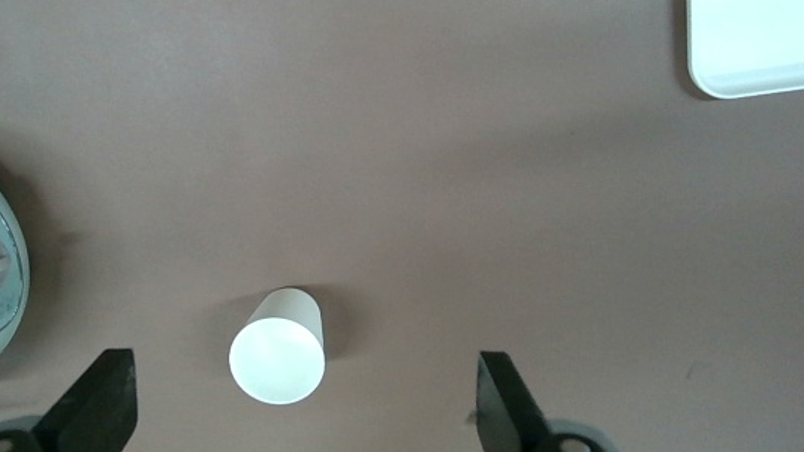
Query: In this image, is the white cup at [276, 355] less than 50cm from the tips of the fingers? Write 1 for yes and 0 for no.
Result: 1
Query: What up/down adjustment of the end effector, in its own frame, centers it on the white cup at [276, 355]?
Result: down by 11.7cm
